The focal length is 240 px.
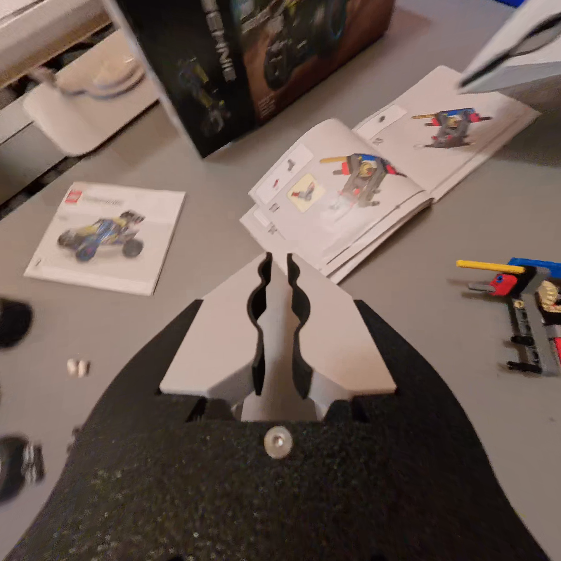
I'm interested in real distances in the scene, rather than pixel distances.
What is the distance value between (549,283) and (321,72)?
272 mm

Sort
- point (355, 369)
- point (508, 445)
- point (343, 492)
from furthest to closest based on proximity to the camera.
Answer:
point (508, 445)
point (355, 369)
point (343, 492)

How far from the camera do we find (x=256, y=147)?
24.2cm

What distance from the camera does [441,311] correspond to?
0.172 meters

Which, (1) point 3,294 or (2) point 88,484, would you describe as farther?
(1) point 3,294

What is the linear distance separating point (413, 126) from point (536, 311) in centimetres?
18.5

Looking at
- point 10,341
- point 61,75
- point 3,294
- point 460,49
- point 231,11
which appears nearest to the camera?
point 231,11

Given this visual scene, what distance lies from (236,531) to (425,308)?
0.178m

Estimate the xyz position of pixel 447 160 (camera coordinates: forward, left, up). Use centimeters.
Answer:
(20.7, -14.7, 10.5)

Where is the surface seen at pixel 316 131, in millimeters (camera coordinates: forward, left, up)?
(210, -32, 133)

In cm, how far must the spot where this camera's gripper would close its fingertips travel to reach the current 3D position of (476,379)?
15.2

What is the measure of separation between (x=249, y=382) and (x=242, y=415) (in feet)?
0.386

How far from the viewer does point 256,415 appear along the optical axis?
0.166m

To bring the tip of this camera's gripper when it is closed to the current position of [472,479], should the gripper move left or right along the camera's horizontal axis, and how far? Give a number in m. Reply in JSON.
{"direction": "right", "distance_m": 0.039}

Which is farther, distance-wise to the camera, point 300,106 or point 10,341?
point 300,106

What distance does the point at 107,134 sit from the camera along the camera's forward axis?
27.0 centimetres

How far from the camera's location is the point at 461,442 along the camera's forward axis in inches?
2.11

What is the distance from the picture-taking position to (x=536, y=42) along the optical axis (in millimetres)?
148

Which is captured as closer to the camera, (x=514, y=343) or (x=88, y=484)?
(x=88, y=484)

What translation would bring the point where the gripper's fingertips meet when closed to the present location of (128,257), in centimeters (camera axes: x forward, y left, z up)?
(6.4, 14.0, 0.7)

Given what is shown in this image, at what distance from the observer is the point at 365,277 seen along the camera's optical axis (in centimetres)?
18.6

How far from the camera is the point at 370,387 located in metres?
0.065

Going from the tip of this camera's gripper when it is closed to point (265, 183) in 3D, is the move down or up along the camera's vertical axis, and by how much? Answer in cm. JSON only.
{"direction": "up", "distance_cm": 7.4}

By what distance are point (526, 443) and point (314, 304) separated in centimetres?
16.8

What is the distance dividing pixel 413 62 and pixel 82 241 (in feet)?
1.261

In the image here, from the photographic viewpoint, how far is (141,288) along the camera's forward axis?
0.206 m

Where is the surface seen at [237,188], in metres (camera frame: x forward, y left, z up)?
(0.229, 0.042, 0.090)
